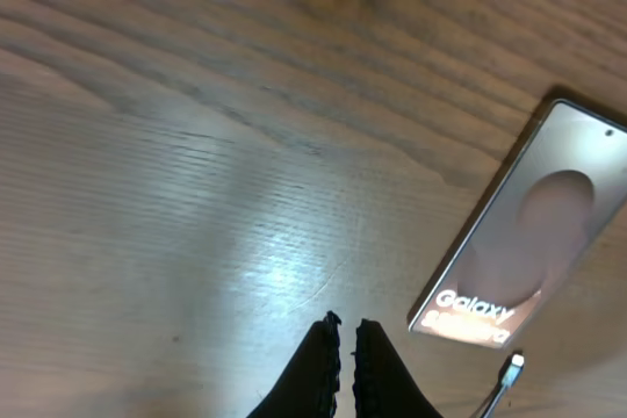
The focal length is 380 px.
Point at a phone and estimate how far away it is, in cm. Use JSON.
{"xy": [584, 161], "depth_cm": 20.2}
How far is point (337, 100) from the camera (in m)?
0.18
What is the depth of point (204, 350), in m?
0.25
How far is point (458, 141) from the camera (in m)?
0.20
